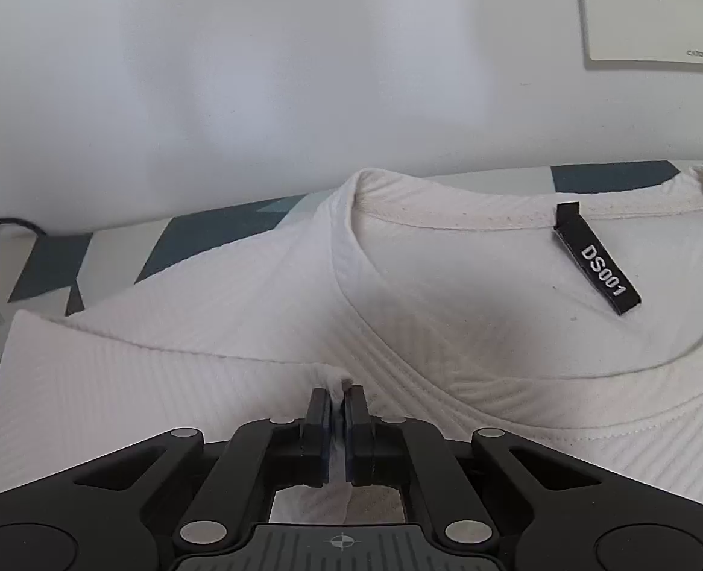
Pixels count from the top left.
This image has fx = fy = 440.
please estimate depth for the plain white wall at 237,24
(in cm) Approximately 22.3 centimeters.
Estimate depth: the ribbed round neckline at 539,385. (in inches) Roughly 6.9 inches.
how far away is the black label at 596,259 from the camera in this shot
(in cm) Around 20.7 centimeters.
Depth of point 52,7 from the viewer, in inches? Somewhere near 8.3 inches.
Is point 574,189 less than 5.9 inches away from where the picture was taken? No
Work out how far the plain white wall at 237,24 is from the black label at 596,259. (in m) About 0.234 meters apart.
